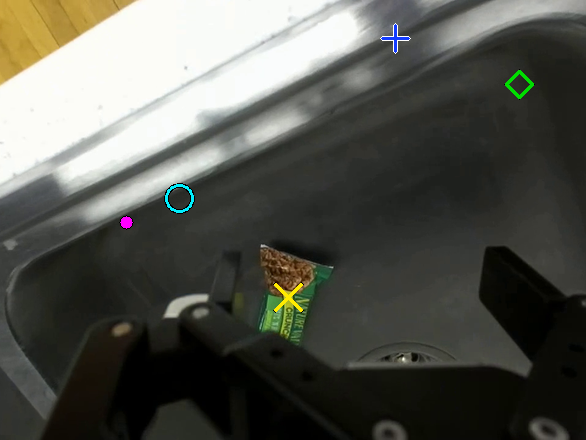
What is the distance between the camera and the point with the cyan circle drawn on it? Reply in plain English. About 357 mm.
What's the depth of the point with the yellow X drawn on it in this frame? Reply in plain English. 362 mm from the camera.
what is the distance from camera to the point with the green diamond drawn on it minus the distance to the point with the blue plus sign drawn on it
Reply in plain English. Around 117 mm, I think.
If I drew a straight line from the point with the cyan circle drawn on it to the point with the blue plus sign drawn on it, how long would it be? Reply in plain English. My estimate is 229 mm.
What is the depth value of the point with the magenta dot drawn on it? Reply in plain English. Somewhere near 359 mm.
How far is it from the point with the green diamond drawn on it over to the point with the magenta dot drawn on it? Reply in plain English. About 304 mm, straight-line.
